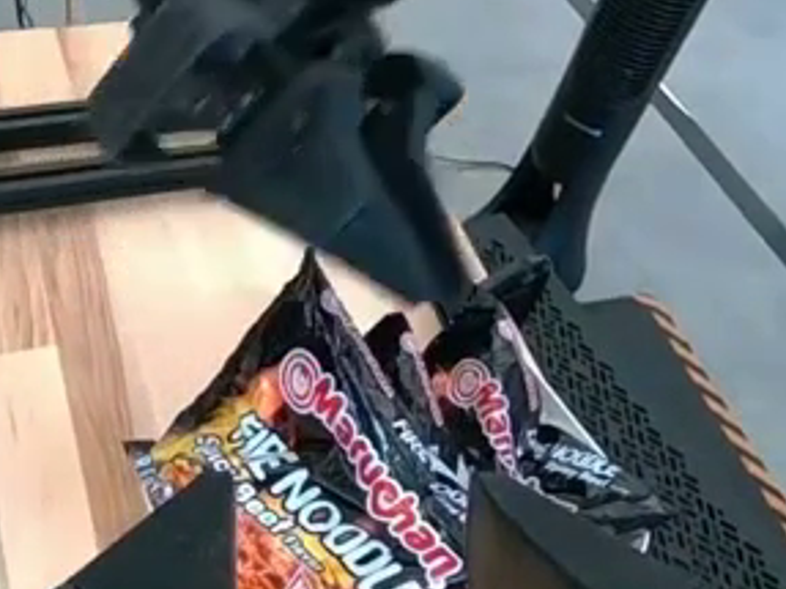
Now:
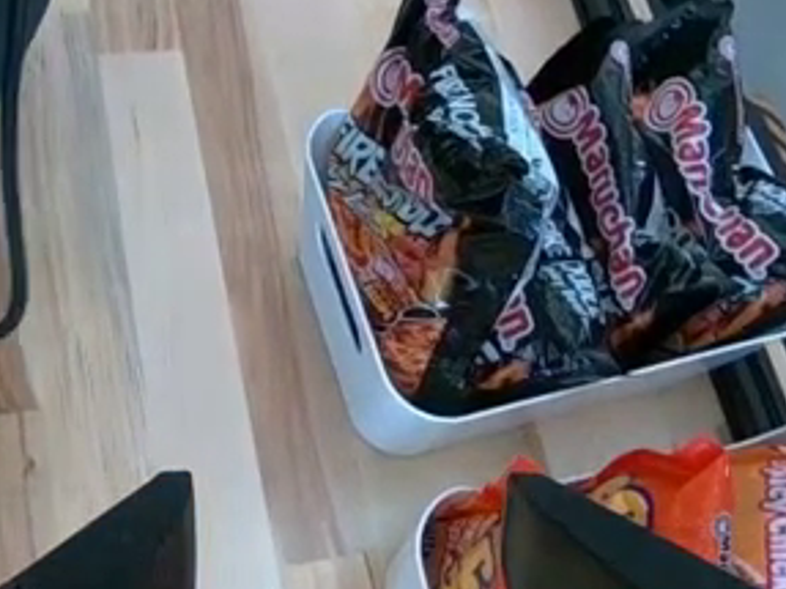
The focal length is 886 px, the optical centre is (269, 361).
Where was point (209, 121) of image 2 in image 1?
[83, 409]
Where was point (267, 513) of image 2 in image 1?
out of view
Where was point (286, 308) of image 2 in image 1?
hidden
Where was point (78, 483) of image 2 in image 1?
out of view
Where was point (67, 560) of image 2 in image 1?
on the gripper
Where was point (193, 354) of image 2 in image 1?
out of view
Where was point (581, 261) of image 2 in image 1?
hidden
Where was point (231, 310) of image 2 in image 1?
out of view
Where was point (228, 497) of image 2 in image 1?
out of view
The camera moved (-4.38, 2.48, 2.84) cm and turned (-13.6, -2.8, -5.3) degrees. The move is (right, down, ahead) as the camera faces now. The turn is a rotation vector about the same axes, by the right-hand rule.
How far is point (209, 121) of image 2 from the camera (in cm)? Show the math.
In image 1: (83, 409)
Lens distortion: small
With the camera's turn undone = (83, 409) rotated by (13.6, 2.8, 5.3) degrees = (131, 182)
Disparity in x = 131 − 209 = -78 px
Pixels from centre = 131 − 269 = -138 px
Depth = (focal length × move right − pixels from centre × move ahead) ÷ disparity = (886 × (-4.38) − (-138) × 2.84) ÷ (-78) = (-3880.68 − (-391.92)) ÷ (-78) = -3488.76 ÷ (-78) = 44.7 cm
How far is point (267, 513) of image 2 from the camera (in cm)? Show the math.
In image 1: out of view, so can't triangulate
Depth by eye ≈ 38.3 cm
